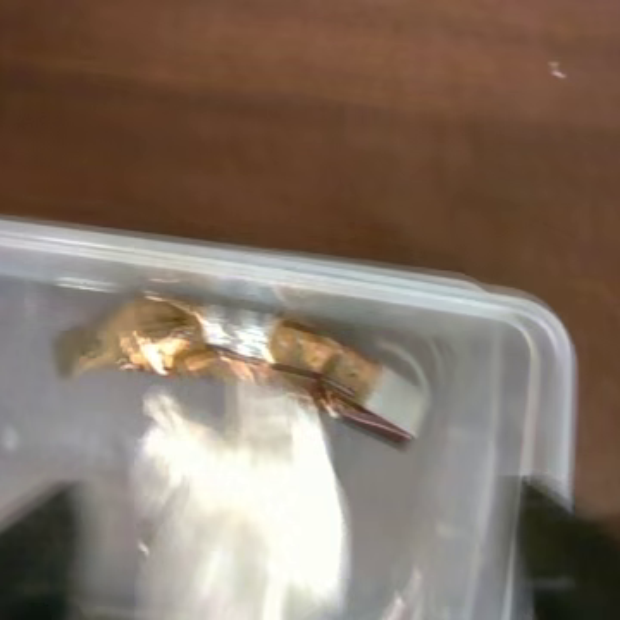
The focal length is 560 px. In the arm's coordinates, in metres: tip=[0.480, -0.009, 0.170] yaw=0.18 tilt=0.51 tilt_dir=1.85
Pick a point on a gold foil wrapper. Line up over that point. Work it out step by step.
Gold foil wrapper: at (214, 345)
Where the gripper would land: (318, 405)
Gap right in the picture ~ -0.045 m
Gap up in the picture ~ 0.025 m
Picture right, in the arm's axes = (cos(yaw), sin(yaw)) = (cos(0.18), sin(0.18)) = (0.984, 0.179)
Picture up, in the arm's axes = (-sin(yaw), cos(yaw)) = (-0.179, 0.984)
Move = gap right * picture right + gap up * picture up = -0.045 * (0.984, 0.179) + 0.025 * (-0.179, 0.984) = (-0.049, 0.017) m
Goal = tip + move = (0.480, -0.009) + (-0.049, 0.017) = (0.431, 0.008) m
Length of the move = sqrt((-0.049)**2 + 0.017**2) = 0.052 m
Lined up already (within 0.02 m)? 0.052 >= 0.02, so no
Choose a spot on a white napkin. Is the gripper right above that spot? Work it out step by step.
White napkin: at (240, 491)
Where the gripper would land: (318, 405)
Gap right in the picture ~ -0.036 m
Gap up in the picture ~ -0.044 m
Picture right, in the arm's axes = (cos(yaw), sin(yaw)) = (cos(0.18), sin(0.18)) = (0.984, 0.179)
Picture up, in the arm's axes = (-sin(yaw), cos(yaw)) = (-0.179, 0.984)
Move = gap right * picture right + gap up * picture up = -0.036 * (0.984, 0.179) + (-0.044) * (-0.179, 0.984) = (-0.028, -0.050) m
Goal = tip + move = (0.480, -0.009) + (-0.028, -0.050) = (0.452, -0.059) m
Length of the move = sqrt((-0.028)**2 + (-0.050)**2) = 0.057 m
Lined up (within 0.02 m)? 0.057 >= 0.02, so no
